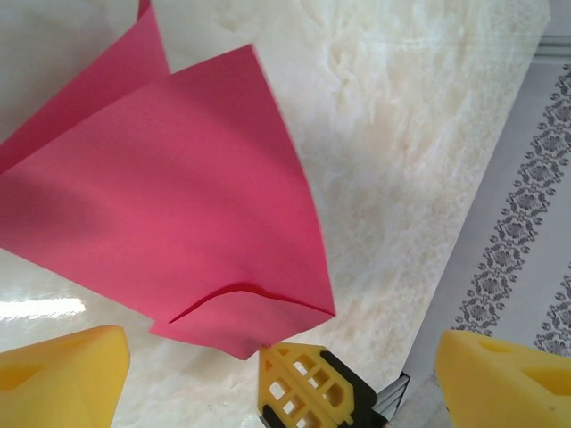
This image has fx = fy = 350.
**How far from the camera would you say point (496, 303) is?
[a] 690 millimeters [b] 430 millimeters [c] 1107 millimeters**
a

**distance point (505, 358) and point (22, 326)
[a] 87 millimeters [b] 163 millimeters**
b

**What is the depth value of point (506, 56)?
[a] 1010 millimeters [b] 234 millimeters [c] 487 millimeters**
c

**Report the depth value at point (505, 358).
[a] 434 millimeters [b] 131 millimeters [c] 72 millimeters [d] 239 millimeters**
c

**Identify the one closer to the camera: point (34, 369) or point (22, 326).
[a] point (22, 326) [b] point (34, 369)**
b

